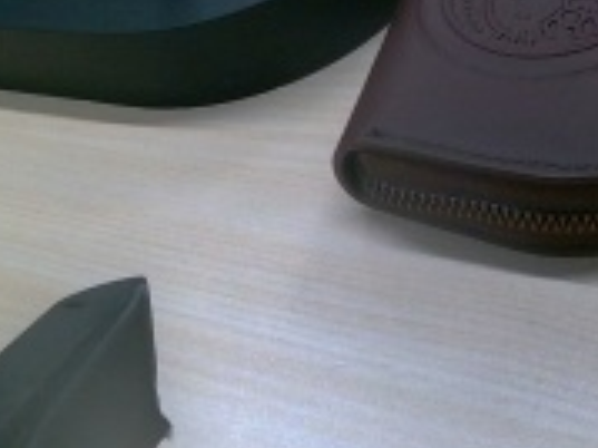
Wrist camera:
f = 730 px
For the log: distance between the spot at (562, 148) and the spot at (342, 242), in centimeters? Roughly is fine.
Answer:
6 cm
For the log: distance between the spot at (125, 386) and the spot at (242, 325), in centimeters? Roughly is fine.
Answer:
9 cm
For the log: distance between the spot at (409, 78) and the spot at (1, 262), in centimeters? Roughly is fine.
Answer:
12 cm
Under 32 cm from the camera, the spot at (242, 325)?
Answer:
yes
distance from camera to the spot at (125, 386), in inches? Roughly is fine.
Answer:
3 in
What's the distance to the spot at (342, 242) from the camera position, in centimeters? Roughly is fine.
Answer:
18 cm
